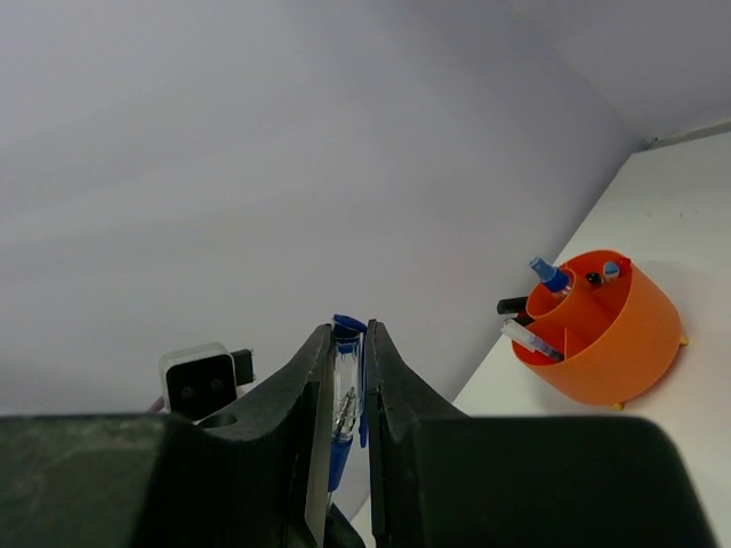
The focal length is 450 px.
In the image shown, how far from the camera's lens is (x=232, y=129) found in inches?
24.95

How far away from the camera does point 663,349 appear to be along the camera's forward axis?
0.404 meters

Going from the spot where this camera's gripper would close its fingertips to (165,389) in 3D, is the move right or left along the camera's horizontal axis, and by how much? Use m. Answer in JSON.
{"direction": "left", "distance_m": 0.118}

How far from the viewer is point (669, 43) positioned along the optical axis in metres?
0.584

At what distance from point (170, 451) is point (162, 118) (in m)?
0.677

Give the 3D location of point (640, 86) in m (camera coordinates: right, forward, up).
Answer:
(0.409, 0.670, 0.287)

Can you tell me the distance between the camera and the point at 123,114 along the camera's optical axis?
0.603 meters

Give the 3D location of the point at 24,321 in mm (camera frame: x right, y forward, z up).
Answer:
(-460, 598, -59)

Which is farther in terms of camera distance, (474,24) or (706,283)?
(474,24)

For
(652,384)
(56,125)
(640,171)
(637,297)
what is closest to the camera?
(637,297)

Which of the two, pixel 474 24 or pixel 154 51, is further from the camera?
pixel 474 24

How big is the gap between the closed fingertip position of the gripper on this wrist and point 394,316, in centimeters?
55.8

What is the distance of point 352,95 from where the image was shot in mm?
665

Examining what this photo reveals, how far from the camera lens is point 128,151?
1.994 ft

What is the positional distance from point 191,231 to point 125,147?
140 mm

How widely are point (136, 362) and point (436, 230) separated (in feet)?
1.578

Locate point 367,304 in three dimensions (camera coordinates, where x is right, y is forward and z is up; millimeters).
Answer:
(-1, 693, -41)

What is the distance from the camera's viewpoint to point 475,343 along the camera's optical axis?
0.732 metres

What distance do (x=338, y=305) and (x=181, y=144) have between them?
0.318 meters

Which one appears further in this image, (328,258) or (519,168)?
(519,168)

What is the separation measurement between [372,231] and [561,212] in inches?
12.57

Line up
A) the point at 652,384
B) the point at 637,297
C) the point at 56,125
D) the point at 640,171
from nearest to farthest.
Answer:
the point at 637,297
the point at 652,384
the point at 56,125
the point at 640,171

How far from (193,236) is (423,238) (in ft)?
1.109

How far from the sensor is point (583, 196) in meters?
0.748

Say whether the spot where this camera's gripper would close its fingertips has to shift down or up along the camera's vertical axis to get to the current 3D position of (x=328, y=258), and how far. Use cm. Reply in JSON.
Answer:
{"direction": "up", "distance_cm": 4.7}

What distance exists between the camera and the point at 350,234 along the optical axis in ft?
2.229

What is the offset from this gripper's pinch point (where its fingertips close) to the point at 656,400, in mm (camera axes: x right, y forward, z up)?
(275, 268, -96)
